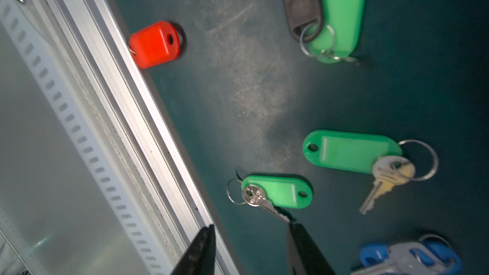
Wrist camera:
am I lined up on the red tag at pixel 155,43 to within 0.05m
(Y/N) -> N
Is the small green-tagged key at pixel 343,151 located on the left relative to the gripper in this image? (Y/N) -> N
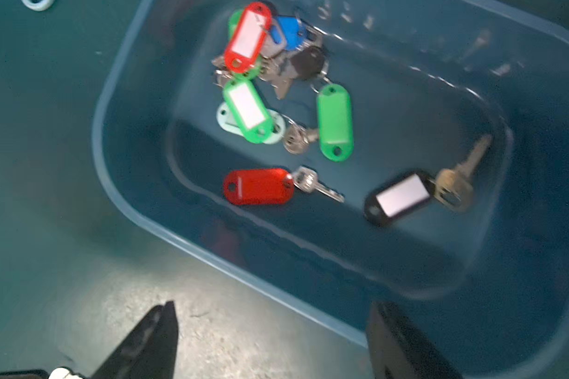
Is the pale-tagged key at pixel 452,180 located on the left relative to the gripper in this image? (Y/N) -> N
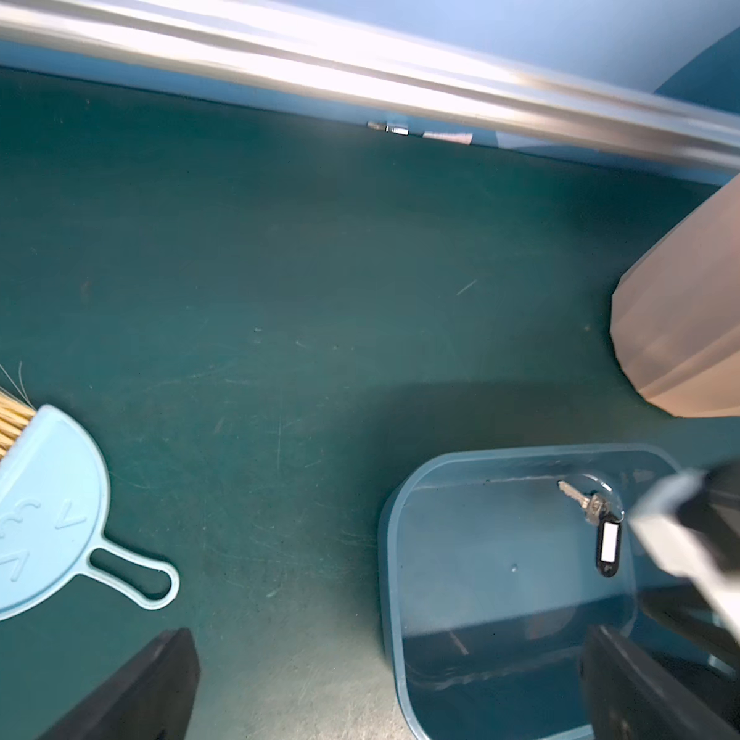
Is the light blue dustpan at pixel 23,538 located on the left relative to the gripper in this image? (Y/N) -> Y
